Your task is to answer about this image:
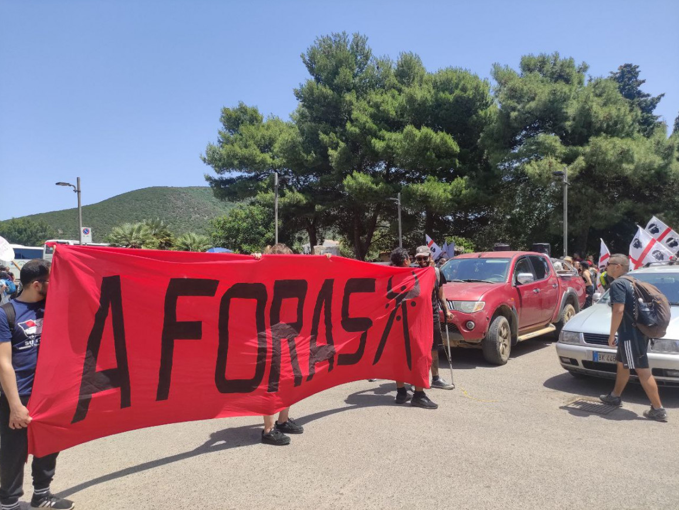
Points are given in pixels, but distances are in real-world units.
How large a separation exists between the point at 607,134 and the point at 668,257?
65.6 feet

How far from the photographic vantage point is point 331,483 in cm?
381

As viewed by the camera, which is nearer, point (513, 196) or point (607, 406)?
point (607, 406)

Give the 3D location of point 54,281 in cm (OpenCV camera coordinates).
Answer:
(-196, 18, 339)

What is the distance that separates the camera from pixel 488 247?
111 feet

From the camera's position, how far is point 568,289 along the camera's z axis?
10.7m

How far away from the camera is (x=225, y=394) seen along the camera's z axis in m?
4.29

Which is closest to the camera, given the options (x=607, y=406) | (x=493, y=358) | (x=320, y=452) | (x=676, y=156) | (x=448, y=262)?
(x=320, y=452)

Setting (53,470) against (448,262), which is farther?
(448,262)

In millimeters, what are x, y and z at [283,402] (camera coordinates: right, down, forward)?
(-524, 1390, 4647)

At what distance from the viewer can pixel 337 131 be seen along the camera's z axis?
34.0 meters

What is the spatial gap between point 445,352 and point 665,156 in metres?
25.9

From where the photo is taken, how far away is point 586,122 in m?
28.4

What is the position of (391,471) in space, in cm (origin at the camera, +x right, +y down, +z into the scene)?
(42, 175, 400)

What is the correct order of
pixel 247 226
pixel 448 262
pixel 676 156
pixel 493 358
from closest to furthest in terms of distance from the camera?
pixel 493 358
pixel 448 262
pixel 676 156
pixel 247 226

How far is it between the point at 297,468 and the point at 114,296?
2.02 metres

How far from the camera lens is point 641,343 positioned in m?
5.26

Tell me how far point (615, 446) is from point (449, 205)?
25139 millimetres

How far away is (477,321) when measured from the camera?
773 centimetres

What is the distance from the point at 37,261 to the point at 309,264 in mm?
2441

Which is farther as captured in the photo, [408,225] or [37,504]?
[408,225]

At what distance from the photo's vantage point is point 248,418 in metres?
5.53

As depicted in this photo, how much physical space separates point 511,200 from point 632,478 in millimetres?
29371
